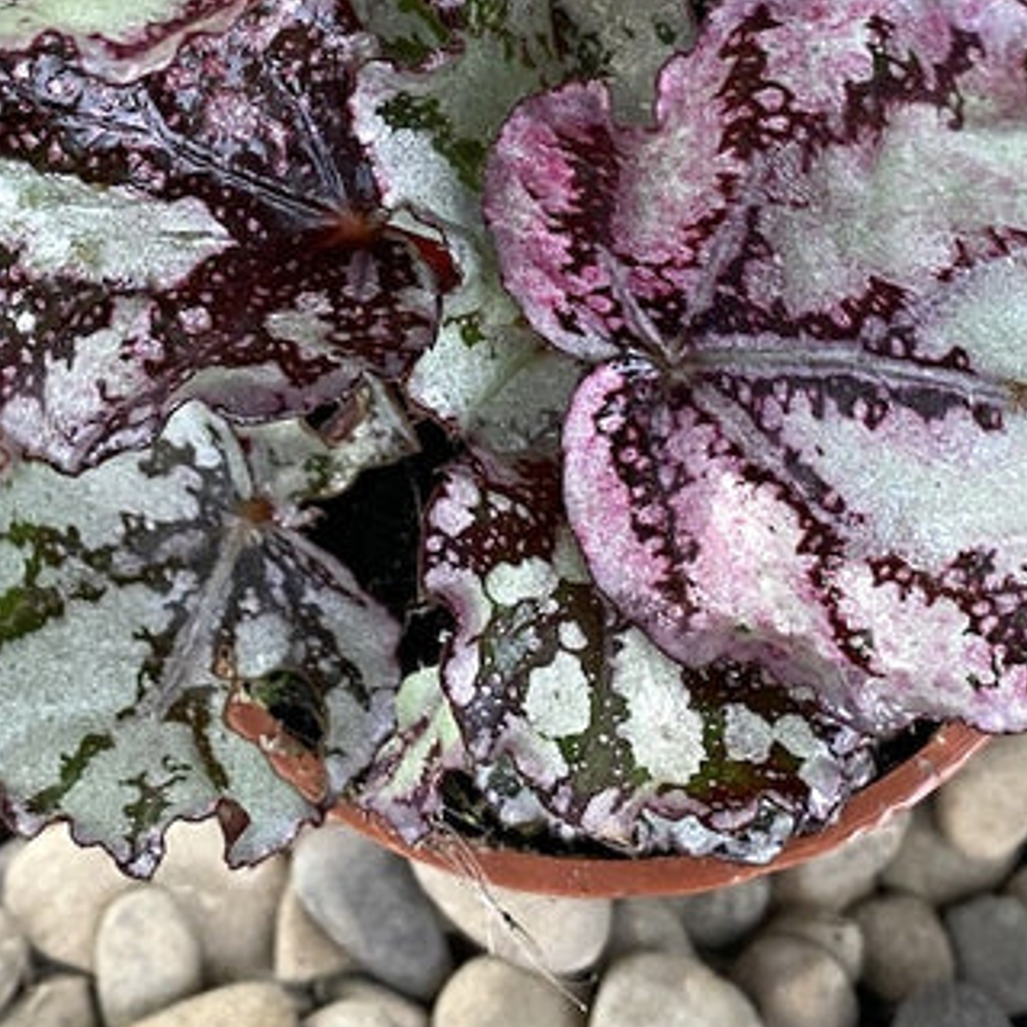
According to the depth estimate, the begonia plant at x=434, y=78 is 47.2 centimetres from the camera.
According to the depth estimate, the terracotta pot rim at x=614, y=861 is 57.2 centimetres from the camera.
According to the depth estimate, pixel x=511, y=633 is 46.9 centimetres from the camera.
